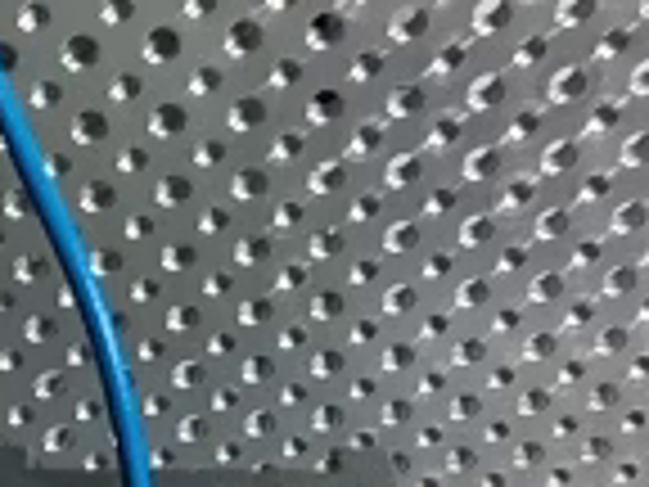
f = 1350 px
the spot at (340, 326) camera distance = 38.2 cm
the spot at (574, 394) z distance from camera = 40.5 cm
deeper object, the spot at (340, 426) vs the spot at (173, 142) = the spot at (340, 426)
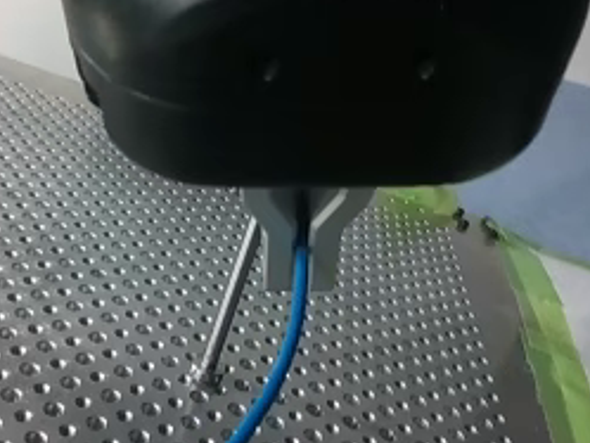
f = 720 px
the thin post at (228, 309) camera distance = 35.0 cm
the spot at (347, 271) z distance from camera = 53.3 cm
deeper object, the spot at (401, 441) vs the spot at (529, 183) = the spot at (529, 183)
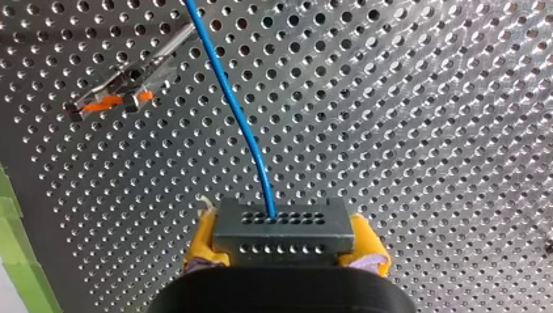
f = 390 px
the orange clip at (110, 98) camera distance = 16.9 cm
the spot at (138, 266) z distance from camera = 43.9 cm
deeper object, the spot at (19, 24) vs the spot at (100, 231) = the spot at (100, 231)
